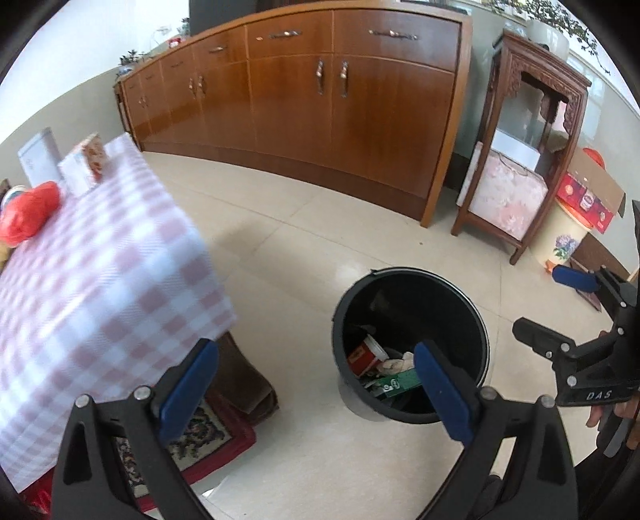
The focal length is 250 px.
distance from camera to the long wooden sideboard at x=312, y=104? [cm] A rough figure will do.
72cm

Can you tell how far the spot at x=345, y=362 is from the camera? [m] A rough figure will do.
0.29m

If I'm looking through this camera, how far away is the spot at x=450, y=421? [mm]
66mm

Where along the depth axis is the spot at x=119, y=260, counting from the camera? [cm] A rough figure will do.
11cm

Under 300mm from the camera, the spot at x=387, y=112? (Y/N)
N

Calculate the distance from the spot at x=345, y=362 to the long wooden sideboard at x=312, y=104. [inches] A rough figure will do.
33in

